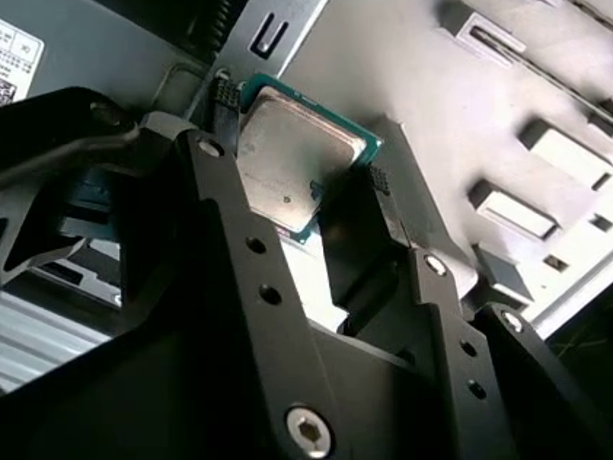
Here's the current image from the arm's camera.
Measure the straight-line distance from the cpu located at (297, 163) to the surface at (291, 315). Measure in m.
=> 0.072
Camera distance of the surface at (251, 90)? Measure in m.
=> 0.138
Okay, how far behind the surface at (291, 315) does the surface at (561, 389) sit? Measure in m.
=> 0.028
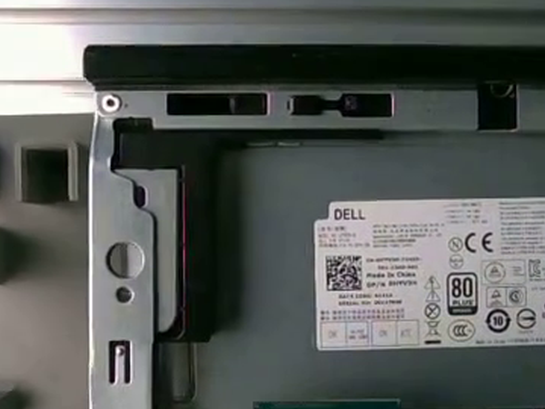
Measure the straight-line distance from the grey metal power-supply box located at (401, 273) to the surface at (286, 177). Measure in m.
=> 0.043
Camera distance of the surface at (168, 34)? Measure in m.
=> 0.335
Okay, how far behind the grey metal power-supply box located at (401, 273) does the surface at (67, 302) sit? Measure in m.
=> 0.153
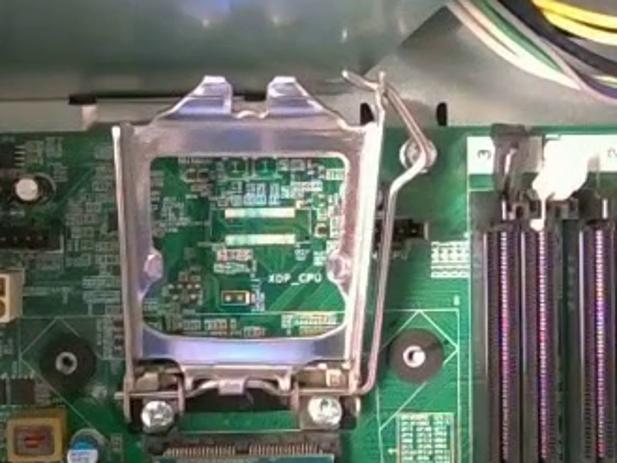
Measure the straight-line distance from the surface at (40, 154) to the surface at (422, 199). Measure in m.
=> 0.083
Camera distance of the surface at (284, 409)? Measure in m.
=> 0.159
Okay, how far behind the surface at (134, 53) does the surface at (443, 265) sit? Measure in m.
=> 0.042
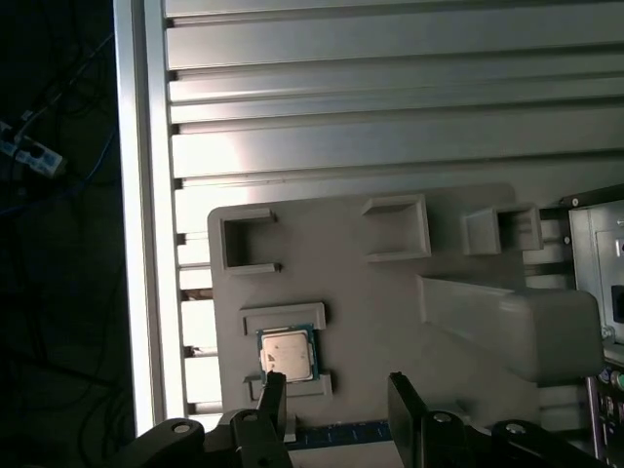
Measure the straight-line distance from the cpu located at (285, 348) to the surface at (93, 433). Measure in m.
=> 1.115
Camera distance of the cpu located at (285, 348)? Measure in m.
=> 0.251
